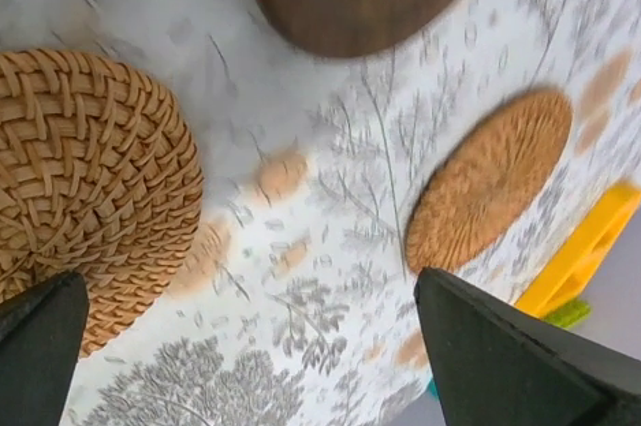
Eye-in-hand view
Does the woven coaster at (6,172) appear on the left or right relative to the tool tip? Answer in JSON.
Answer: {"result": "left"}
